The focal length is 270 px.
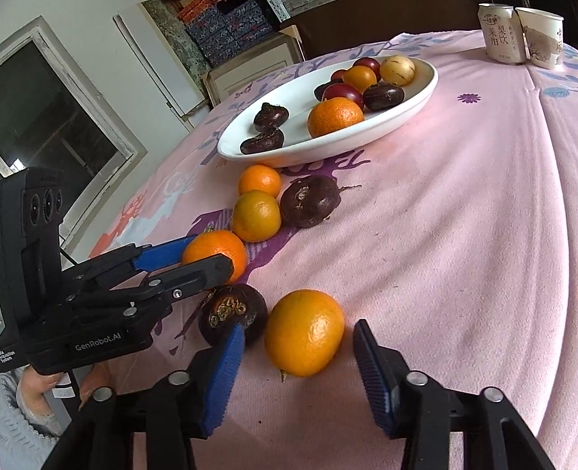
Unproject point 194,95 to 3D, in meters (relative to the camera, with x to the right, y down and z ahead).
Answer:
(-0.568, -0.844, 1.407)

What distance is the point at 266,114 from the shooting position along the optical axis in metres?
0.308

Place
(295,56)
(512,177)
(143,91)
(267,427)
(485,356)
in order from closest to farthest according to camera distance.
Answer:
(485,356), (267,427), (512,177), (295,56), (143,91)

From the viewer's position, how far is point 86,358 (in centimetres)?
9.7

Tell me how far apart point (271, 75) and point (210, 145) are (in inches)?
12.39

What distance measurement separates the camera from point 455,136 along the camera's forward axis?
0.585 feet

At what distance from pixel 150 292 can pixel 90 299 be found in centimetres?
3.7

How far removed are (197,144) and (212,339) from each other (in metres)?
0.435

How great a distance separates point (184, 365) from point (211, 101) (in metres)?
1.656

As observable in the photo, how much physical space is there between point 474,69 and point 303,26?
1056mm

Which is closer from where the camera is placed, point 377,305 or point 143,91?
point 377,305

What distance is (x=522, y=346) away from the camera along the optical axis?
7.4 centimetres

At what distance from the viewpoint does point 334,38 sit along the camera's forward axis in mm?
959

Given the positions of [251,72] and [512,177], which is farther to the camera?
[251,72]

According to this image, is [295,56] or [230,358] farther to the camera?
[295,56]

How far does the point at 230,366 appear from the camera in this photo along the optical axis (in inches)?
3.77

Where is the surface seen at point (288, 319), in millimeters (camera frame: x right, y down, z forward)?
(-1, 36, 112)

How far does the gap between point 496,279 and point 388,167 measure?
0.117 metres

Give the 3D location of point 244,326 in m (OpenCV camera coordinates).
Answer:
(-0.024, 0.049, 0.140)

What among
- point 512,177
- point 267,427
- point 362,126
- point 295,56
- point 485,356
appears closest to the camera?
point 485,356

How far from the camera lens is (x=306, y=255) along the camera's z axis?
0.174 metres

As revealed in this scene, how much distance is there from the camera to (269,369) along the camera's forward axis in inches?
5.13

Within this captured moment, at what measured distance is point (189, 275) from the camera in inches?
5.67
